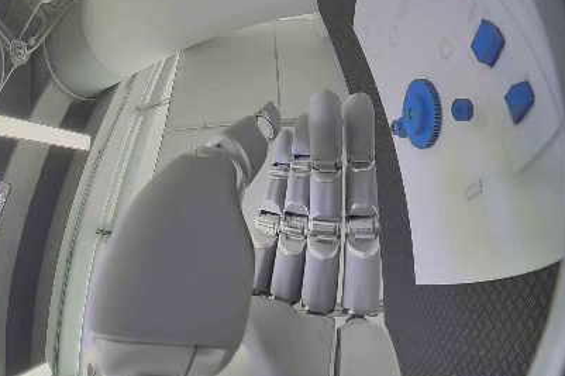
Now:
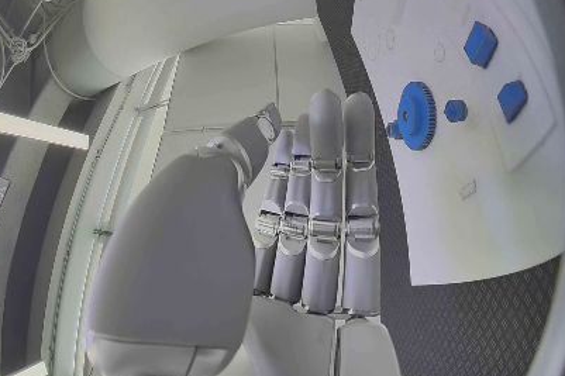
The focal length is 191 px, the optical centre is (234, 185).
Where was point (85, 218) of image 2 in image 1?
[87, 219]
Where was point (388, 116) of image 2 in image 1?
[392, 113]
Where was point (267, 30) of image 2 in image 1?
[267, 26]
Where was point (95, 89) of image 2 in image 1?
[95, 89]
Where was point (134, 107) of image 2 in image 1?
[135, 107]
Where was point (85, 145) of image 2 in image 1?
[86, 146]
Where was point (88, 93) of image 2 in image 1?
[88, 94]
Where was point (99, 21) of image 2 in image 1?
[98, 22]
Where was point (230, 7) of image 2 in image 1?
[230, 4]
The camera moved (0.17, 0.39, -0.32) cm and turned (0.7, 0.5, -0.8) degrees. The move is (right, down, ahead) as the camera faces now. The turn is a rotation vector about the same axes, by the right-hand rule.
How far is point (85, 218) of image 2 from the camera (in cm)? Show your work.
In image 1: (87, 219)
Lens distortion: too large to triangulate
Depth ≈ 122.1 cm
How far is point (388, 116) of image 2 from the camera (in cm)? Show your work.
In image 1: (392, 113)
Lens distortion: too large to triangulate
Depth ≈ 22.7 cm
